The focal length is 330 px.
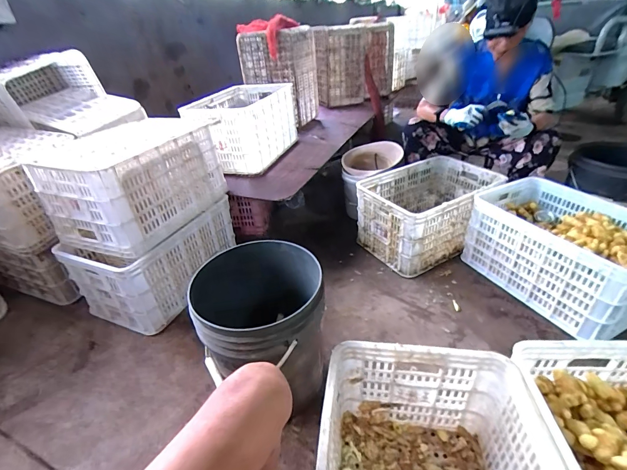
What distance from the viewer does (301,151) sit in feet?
5.572

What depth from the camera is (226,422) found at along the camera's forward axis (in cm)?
38.6

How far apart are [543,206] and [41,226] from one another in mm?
1867

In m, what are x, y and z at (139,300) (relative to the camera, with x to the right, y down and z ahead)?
(-0.556, 0.208, 1.042)

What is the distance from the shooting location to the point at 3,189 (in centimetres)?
101.0

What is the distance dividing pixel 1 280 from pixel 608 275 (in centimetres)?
217.6

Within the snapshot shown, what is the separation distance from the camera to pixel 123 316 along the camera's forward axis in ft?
3.692

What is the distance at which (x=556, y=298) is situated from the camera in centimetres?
103.3

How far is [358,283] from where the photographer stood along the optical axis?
127.4 cm

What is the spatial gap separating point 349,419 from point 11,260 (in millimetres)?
1357

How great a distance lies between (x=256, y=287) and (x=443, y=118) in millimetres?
1087

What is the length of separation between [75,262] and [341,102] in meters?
2.200

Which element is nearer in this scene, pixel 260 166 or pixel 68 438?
pixel 68 438

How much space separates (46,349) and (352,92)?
7.936ft

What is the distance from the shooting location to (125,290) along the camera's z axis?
1018mm

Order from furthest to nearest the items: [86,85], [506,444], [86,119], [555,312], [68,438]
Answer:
[86,85] > [86,119] > [555,312] > [68,438] > [506,444]

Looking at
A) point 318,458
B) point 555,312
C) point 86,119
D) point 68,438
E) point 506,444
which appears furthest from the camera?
point 86,119

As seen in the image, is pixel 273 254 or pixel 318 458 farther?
pixel 273 254

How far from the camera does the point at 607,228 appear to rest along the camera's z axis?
106.8 cm

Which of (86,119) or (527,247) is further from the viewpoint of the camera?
(86,119)

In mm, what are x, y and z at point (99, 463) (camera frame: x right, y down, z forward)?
(-514, 549, 781)

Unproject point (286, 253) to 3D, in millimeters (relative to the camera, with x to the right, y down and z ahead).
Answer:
(-72, 51, 870)

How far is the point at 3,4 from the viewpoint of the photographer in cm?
137.9
